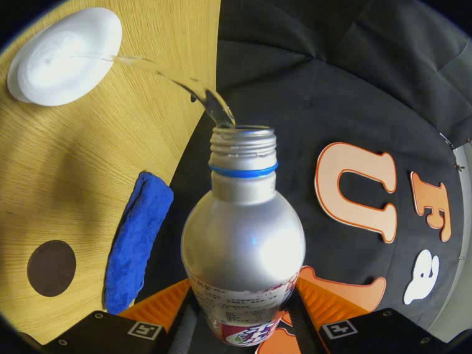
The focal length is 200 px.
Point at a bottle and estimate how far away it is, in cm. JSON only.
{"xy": [243, 238], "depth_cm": 7.4}
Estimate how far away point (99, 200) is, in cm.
23.4
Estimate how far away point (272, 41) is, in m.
0.426
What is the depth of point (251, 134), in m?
0.071
